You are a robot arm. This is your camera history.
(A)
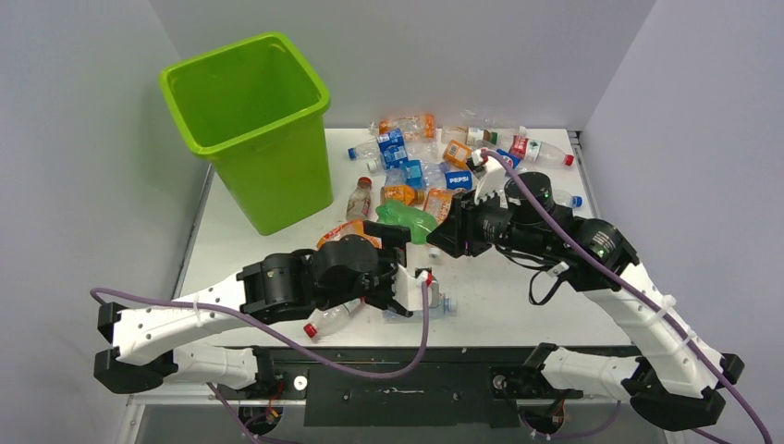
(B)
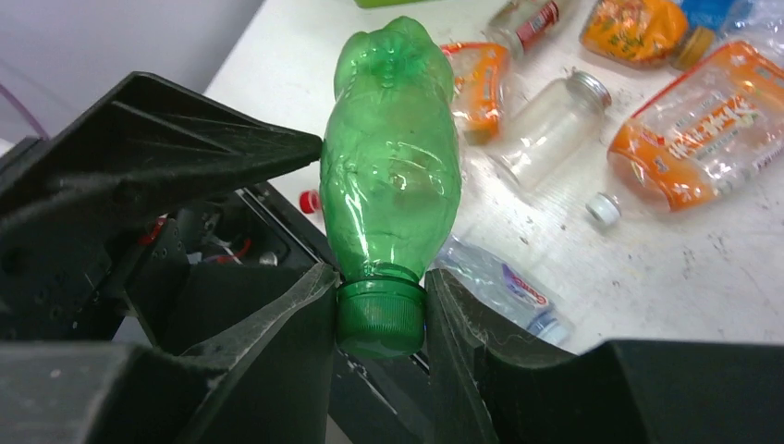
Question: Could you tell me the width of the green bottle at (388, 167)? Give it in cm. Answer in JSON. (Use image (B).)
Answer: {"result_cm": 5}

